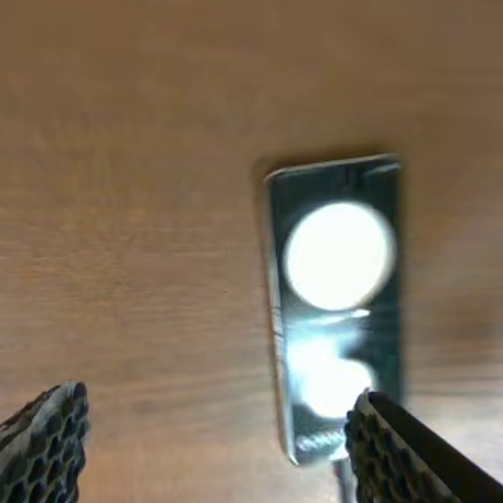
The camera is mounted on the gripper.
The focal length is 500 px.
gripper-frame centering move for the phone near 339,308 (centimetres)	5.7 right; 7.1 down
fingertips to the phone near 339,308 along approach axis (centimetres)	14.2
